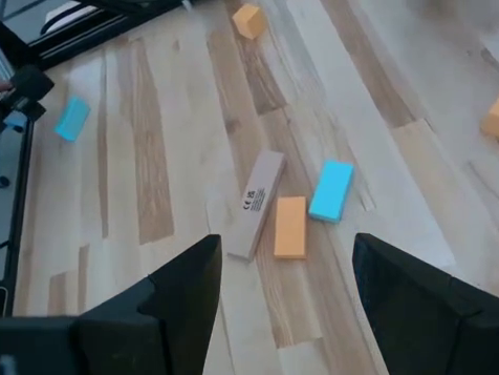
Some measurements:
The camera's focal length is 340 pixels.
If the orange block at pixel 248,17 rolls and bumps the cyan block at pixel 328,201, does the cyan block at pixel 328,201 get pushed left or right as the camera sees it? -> right
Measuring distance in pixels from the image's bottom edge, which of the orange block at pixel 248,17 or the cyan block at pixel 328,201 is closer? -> the cyan block
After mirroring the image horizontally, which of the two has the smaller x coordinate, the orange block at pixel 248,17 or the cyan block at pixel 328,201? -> the cyan block
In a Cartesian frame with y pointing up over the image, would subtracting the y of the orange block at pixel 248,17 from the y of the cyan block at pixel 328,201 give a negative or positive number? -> negative
